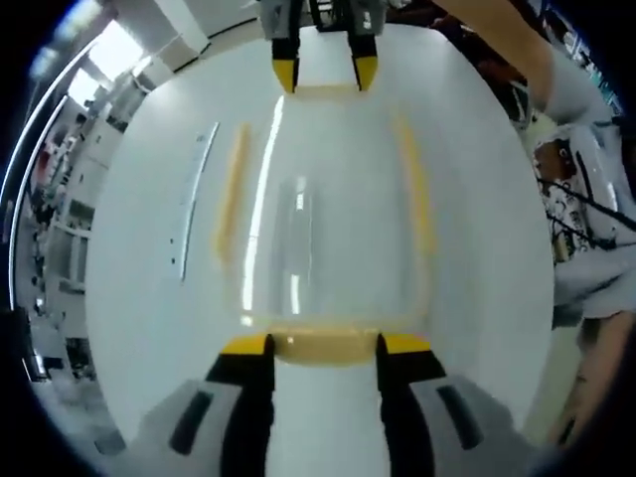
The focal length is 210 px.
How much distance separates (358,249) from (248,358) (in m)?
0.17

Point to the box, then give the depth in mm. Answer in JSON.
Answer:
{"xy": [327, 219], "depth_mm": 239}

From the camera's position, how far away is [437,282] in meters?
0.20

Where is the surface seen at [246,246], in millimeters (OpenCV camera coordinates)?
(-94, 10, 249)

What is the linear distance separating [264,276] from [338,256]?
0.09m

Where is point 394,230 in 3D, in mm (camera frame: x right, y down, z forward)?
(79, -9, 223)

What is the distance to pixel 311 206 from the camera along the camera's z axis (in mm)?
246

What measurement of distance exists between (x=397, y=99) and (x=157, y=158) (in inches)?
19.86

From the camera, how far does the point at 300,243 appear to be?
0.779 feet

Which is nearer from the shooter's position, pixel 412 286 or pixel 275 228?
pixel 412 286

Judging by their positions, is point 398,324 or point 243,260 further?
point 243,260

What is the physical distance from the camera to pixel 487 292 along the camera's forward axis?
185 mm

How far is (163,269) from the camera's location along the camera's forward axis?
0.27 meters

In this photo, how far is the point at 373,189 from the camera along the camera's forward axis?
23.8 centimetres

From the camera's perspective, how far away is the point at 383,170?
241 mm

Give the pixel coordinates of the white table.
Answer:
[139,328]

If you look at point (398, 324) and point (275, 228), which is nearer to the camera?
point (398, 324)

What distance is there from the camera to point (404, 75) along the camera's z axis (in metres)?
0.28

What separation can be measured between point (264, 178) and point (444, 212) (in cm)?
23.3
